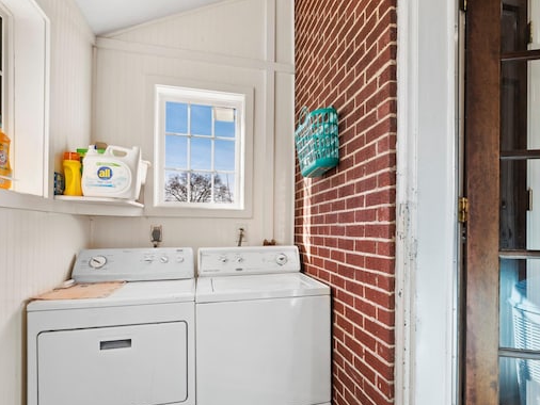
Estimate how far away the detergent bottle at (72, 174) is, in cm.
156.2
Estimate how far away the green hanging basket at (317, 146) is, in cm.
157.8
